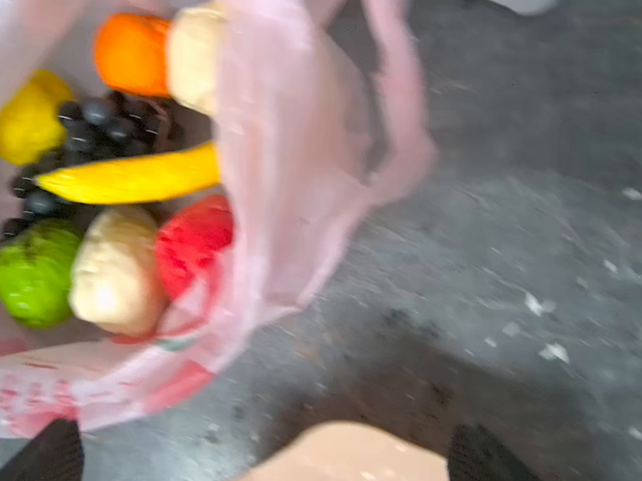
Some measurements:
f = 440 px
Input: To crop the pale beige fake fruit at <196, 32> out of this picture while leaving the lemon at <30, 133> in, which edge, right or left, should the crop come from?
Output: right
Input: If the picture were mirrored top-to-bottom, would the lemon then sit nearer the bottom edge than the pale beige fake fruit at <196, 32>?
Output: no
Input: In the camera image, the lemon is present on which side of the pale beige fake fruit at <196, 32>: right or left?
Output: left
